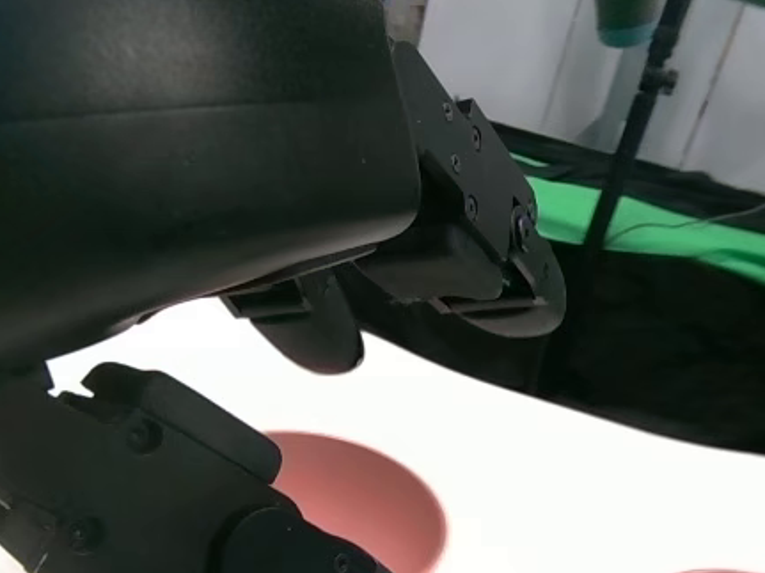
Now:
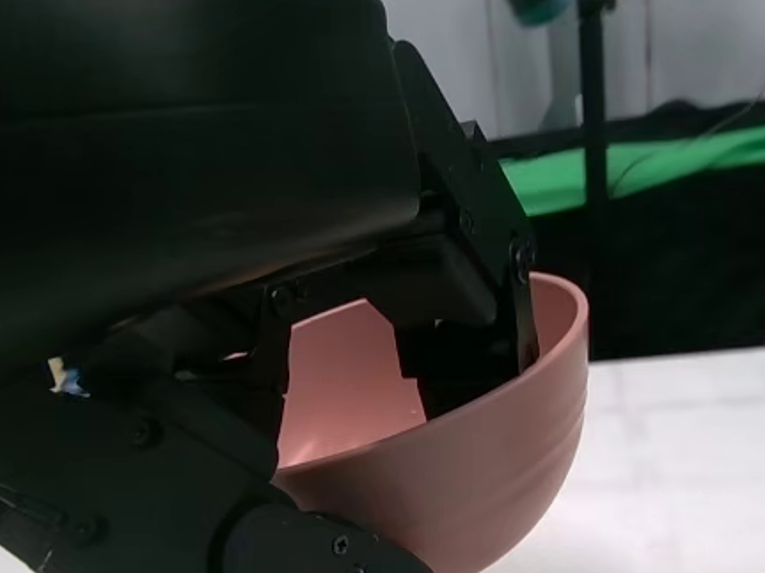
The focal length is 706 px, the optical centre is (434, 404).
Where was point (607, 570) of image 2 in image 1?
[461, 571]
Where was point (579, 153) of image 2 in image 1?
[595, 193]
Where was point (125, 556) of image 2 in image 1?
on the gripper
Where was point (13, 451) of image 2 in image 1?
on the gripper
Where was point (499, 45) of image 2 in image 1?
[574, 43]
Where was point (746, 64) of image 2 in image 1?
out of view
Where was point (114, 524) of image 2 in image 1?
on the gripper
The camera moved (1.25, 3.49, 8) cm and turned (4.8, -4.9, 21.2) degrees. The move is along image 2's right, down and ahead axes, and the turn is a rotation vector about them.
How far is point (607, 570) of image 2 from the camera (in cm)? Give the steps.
Same point in image 1: (461, 571)
Lens distortion: small
Without the rotation = (461, 571) rotated by (-4.8, 4.9, -21.2) degrees = (594, 602)
Shift in y = 602 - 570 = 32 px
Pixels from centre = 602 - 404 = 198 px
Depth = (focal length * move down - pixels from centre * move ahead) / shift = (706 * 3.49 - 198 * 8) / 32 = (2463.94 - 1584) / 32 = 879.94 / 32 = 27.5 cm
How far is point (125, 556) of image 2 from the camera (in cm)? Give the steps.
Same point in image 1: it moves with the camera, so can't triangulate
Estimated depth ~ 8.8 cm
